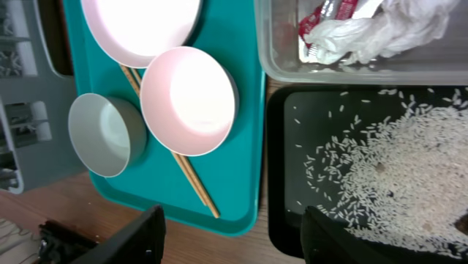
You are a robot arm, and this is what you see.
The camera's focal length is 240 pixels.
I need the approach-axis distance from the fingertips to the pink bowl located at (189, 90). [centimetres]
21.9 cm.
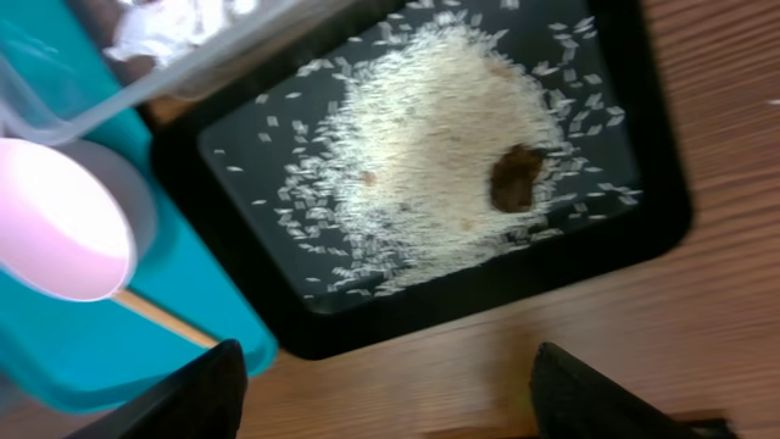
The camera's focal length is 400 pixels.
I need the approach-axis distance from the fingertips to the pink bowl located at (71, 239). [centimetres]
19.8 cm.
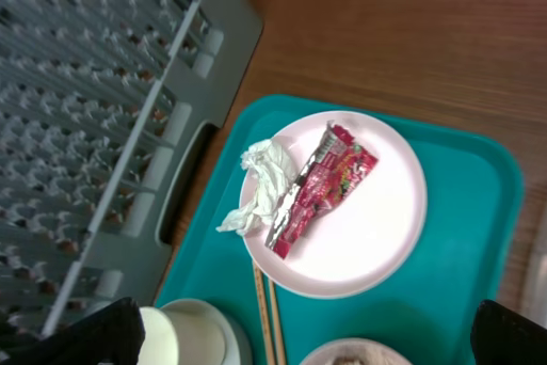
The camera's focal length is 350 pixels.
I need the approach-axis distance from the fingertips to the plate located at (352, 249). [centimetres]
20.5 cm.
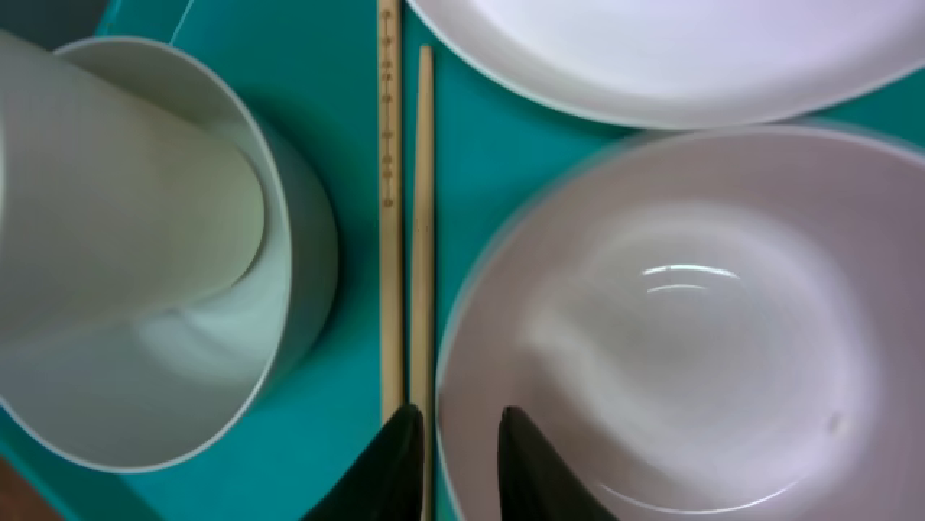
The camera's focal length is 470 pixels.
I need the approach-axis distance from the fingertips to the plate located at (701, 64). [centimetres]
6.5 cm.
